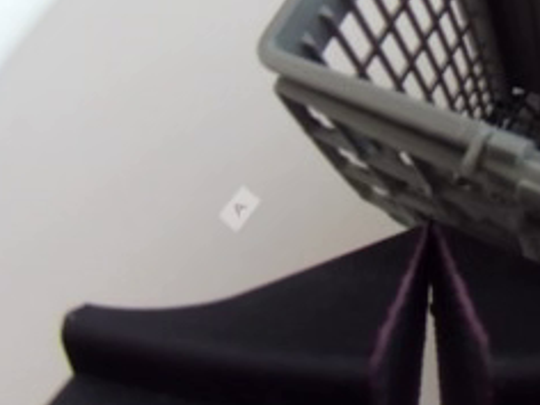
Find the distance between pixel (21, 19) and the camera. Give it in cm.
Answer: 47.7 cm.
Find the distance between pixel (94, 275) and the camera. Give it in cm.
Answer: 27.4 cm.
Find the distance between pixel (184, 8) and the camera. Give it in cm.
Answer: 34.1 cm.
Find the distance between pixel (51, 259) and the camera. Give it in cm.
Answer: 30.0 cm.
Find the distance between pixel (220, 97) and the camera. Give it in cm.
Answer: 27.8 cm.
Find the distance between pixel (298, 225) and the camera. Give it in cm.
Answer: 21.9 cm.
